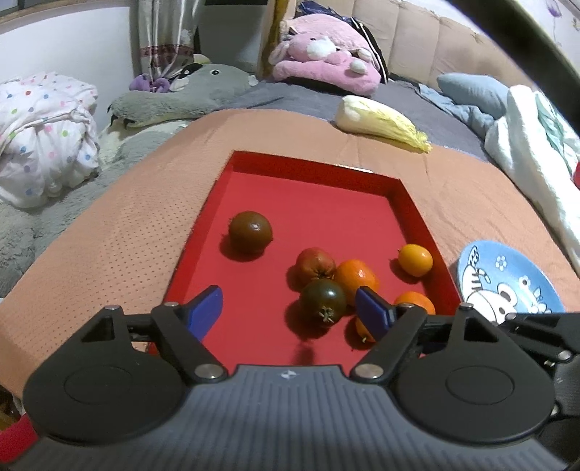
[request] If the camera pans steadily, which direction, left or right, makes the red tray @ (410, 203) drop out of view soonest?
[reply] left
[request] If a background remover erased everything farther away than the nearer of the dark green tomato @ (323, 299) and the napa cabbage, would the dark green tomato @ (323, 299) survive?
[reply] yes
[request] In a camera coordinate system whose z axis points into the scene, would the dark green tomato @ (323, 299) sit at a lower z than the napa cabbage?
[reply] yes
